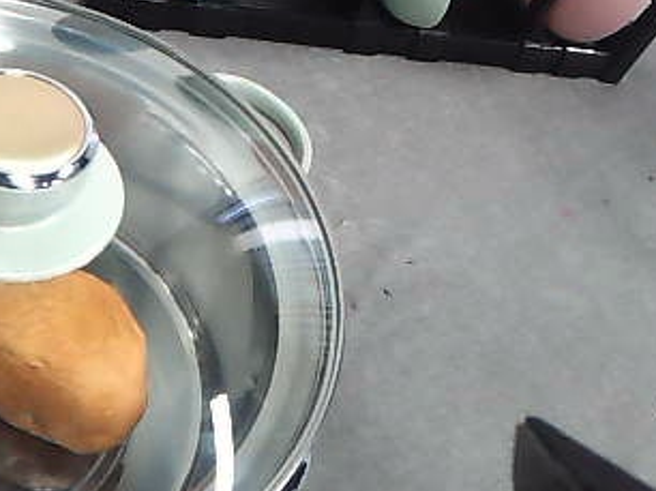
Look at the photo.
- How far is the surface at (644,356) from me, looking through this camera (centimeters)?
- 58.9 centimeters.
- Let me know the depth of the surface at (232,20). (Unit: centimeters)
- 62.7 centimeters.
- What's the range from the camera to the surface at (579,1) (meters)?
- 0.681 meters.
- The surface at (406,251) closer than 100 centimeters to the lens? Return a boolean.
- True
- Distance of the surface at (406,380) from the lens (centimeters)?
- 51.5 centimeters.
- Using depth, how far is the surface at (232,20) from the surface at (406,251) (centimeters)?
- 19.2 centimeters.
